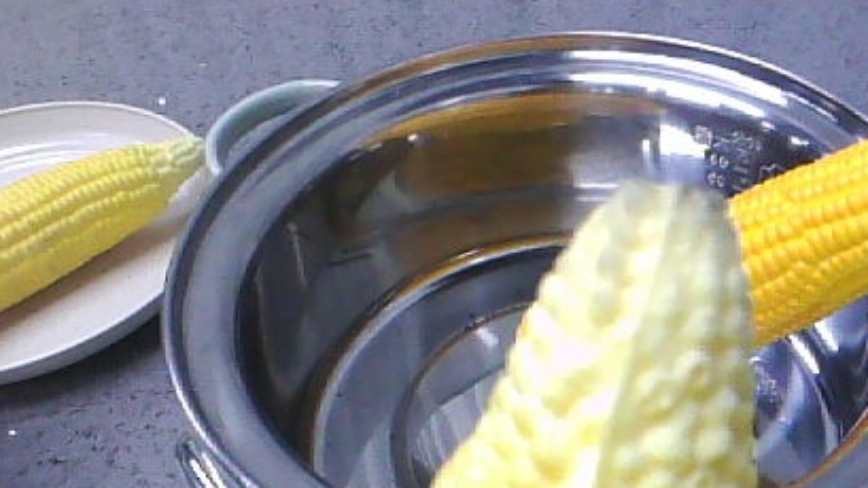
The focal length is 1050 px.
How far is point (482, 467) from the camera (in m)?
0.099
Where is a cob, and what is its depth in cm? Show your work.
Pixel: (13, 240)
Opposite edges: (10, 185), (58, 277)
Span in the image = √((58 - 10)² + (277 - 185)²) = 104 px
Physical span ≈ 4.6 cm
Distance = focal length · physical span / span in the image = 1050 · 4.6 / 104 = 46.4 cm
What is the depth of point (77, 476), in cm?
43.3
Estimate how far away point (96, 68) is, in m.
0.651
